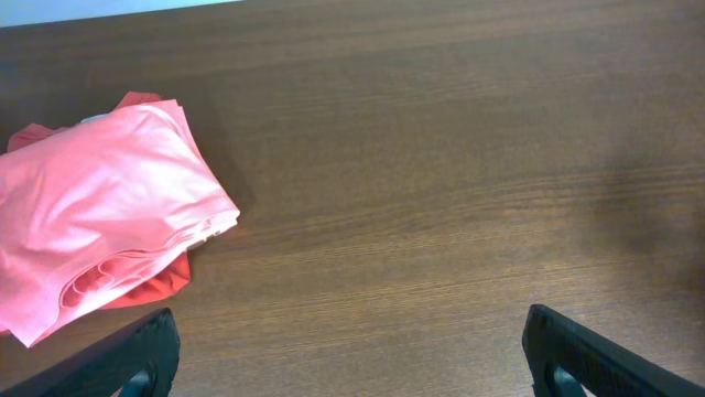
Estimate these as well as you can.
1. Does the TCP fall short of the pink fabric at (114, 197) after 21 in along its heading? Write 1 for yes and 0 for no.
0
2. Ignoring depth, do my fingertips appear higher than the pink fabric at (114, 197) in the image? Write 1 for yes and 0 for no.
0.
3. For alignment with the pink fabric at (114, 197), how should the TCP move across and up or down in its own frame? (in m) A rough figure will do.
The gripper should go 0.22 m to the left and 0.07 m down.
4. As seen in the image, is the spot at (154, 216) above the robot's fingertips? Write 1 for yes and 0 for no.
1.
